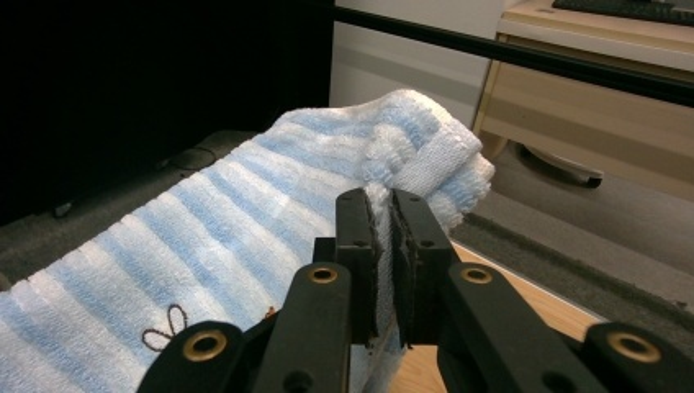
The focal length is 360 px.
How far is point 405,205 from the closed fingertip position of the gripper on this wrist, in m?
0.013

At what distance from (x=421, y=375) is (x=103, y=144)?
1401mm

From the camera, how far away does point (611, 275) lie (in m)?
1.238

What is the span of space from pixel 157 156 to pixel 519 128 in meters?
1.443

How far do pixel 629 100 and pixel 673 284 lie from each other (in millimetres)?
674

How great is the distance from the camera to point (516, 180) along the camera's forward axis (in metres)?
1.663

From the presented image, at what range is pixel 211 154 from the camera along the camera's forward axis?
169.9 cm

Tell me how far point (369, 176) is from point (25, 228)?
1.613 meters

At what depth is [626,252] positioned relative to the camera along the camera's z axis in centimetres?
132.1

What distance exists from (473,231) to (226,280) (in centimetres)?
135.6

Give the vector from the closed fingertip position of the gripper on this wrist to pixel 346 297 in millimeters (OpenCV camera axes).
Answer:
(-9, 12, -46)

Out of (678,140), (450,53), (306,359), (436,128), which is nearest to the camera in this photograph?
(306,359)

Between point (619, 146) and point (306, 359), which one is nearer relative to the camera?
point (306, 359)

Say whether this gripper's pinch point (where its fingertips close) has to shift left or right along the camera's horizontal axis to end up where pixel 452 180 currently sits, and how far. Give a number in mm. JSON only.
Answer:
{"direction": "right", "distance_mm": 34}

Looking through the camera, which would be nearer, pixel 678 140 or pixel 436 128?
pixel 436 128

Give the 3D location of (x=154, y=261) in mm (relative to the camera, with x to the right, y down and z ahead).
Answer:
(-83, 28, 153)

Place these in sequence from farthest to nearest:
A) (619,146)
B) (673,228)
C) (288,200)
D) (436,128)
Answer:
(673,228) > (619,146) > (288,200) > (436,128)

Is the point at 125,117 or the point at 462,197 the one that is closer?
the point at 462,197

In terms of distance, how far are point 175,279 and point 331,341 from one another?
0.119 metres

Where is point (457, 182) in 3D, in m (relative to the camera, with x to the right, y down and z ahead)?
(0.045, -0.005, 0.144)

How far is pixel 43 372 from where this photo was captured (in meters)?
0.110

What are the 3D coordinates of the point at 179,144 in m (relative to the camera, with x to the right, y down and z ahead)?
(-0.727, -0.223, 1.544)

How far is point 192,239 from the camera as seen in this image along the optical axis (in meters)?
0.163

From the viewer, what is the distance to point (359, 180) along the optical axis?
15.4cm

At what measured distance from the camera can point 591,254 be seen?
4.299 feet

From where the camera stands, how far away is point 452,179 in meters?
0.144

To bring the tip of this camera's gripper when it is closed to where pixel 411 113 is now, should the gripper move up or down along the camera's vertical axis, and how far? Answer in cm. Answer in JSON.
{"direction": "up", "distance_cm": 4.1}
